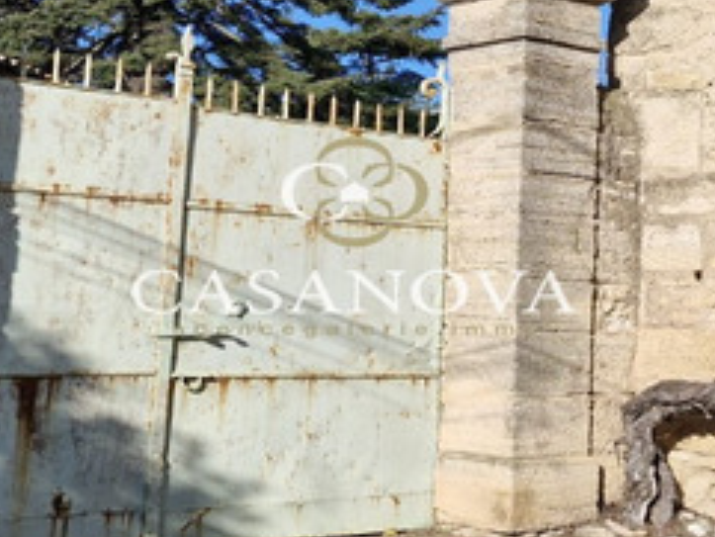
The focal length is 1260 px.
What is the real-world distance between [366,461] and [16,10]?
1214 cm

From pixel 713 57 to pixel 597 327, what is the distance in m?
1.52

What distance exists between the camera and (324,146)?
6.02m

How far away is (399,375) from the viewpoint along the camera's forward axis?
6240 mm

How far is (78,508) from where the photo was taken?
5.27 meters

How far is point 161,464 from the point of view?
5482 mm

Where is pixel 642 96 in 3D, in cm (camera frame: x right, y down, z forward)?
(151, -91, 665)

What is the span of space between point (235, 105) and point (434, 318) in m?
1.54

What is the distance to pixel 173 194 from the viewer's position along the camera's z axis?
5507 millimetres

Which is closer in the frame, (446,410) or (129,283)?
(129,283)

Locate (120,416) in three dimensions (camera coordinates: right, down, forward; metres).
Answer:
(-1.01, 0.63, 5.37)

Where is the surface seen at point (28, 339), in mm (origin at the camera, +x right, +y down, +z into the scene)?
(-1342, 288, 5121)

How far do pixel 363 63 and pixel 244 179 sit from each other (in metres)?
11.6

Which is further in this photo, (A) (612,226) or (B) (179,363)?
(A) (612,226)

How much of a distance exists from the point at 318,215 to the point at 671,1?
2249mm

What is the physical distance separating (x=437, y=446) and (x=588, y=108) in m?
1.89

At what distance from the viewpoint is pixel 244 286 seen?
575cm

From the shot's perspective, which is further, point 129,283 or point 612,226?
point 612,226

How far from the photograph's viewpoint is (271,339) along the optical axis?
230 inches

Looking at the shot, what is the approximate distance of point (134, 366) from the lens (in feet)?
17.7

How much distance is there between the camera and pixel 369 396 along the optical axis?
6141 mm
